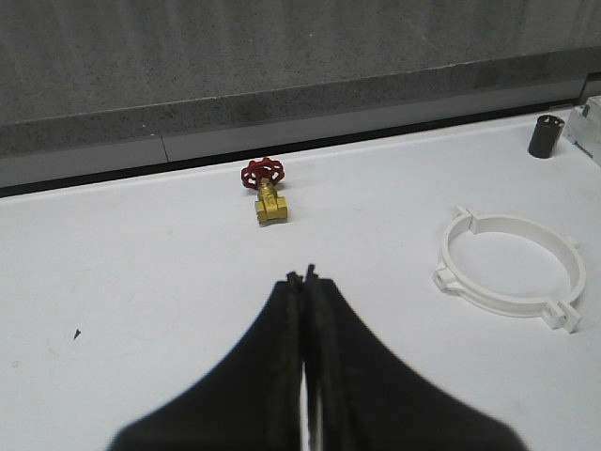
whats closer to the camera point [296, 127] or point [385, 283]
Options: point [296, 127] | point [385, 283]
point [385, 283]
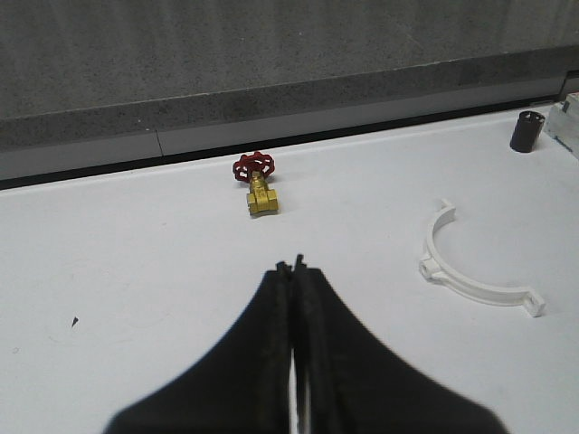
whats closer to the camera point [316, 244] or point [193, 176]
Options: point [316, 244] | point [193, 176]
point [316, 244]
